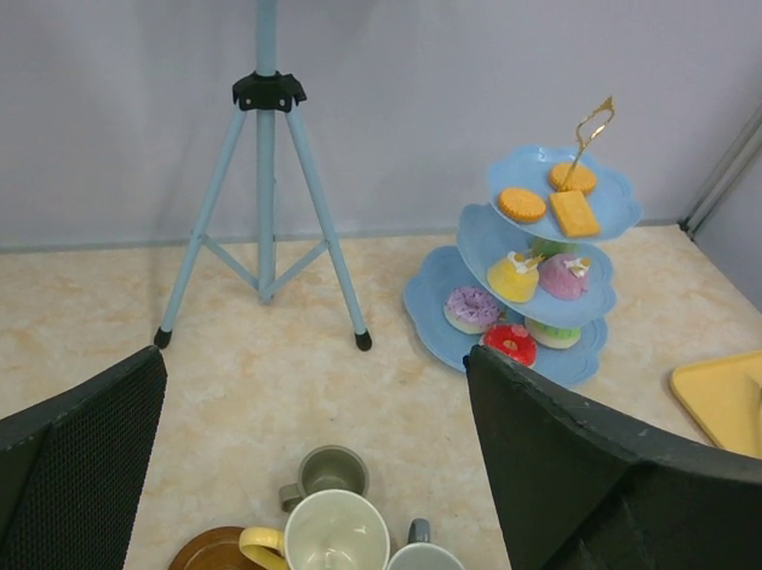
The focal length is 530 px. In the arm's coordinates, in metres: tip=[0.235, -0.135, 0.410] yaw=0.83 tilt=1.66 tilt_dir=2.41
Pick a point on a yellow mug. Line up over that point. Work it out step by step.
Yellow mug: pixel (331, 545)
Spot straight below the gripper: below the image
Gap right in the image: about 0.042 m
Gap up in the image: about 0.084 m
Image right, in the arm's axes = (cos(yaw), sin(yaw)) = (cos(0.83), sin(0.83)) = (0.675, 0.738)
Image up, in the arm's axes = (-sin(yaw), cos(yaw)) = (-0.738, 0.675)
Move = gap right * image right + gap up * image up = 0.042 * (0.675, 0.738) + 0.084 * (-0.738, 0.675) = (-0.034, 0.088) m
Goal = tip + move = (0.235, -0.135) + (-0.034, 0.088) = (0.201, -0.047) m
Length of the move = sqrt((-0.034)^2 + 0.088^2) = 0.094 m
Lined up already (within 0.02 m)? 0.094 >= 0.02, so no
